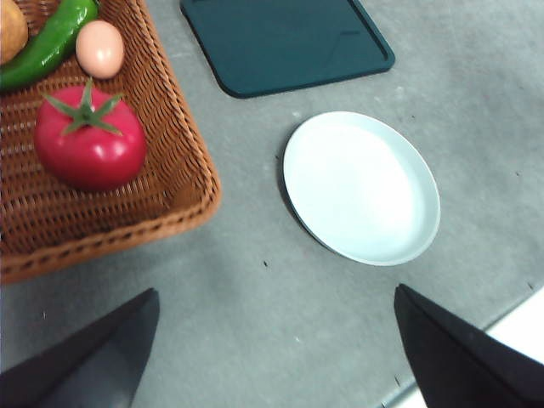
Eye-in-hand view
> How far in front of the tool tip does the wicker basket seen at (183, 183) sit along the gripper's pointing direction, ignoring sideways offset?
around 8.5 in
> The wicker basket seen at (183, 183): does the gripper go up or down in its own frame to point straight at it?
down
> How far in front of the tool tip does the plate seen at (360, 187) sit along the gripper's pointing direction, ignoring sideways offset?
around 12.2 in
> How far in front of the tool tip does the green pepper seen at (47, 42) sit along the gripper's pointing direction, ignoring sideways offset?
around 10.9 in
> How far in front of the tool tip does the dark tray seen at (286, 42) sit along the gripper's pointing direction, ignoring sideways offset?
around 17.3 in
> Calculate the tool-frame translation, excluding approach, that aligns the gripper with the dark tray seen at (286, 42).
right: 0.3 in and up: 3.6 in
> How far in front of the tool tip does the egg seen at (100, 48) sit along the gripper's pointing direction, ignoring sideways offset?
around 11.0 in
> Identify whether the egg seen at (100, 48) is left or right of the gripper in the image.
left
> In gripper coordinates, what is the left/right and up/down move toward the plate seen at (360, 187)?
right: 3.6 in and down: 2.5 in
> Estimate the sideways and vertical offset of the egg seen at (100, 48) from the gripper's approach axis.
left: 6.5 in and up: 3.2 in
